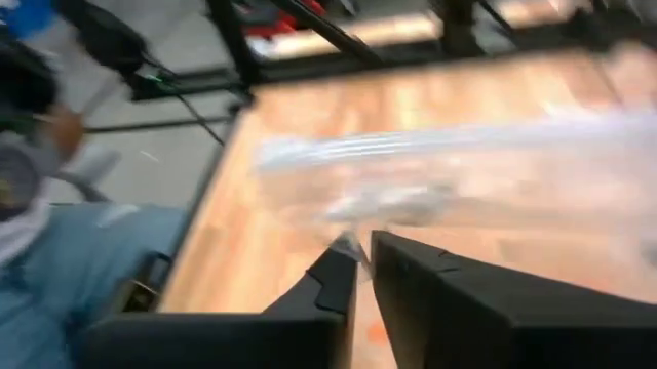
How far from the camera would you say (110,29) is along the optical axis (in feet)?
1.932

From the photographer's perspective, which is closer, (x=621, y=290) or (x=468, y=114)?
(x=621, y=290)

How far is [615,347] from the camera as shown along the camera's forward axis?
3.8cm

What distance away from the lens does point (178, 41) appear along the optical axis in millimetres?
2697

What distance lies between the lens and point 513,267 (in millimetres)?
316

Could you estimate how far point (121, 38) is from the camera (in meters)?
0.600

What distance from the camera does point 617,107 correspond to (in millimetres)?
414

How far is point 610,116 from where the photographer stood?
1.334 ft

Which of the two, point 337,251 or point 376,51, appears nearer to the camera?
point 337,251

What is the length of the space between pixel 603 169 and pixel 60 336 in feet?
2.681

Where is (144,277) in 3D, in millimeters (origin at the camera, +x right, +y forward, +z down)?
(-210, 372, 102)

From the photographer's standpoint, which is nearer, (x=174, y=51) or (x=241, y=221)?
(x=241, y=221)

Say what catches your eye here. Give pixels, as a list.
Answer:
- bag film (431,175)

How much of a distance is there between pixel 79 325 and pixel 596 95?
2.896 feet

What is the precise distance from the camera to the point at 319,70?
597 mm

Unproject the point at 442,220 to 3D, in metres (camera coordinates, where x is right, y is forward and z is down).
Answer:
(0.124, 0.367, 0.038)

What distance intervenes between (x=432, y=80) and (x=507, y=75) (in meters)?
0.109

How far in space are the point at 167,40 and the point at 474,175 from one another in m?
3.069
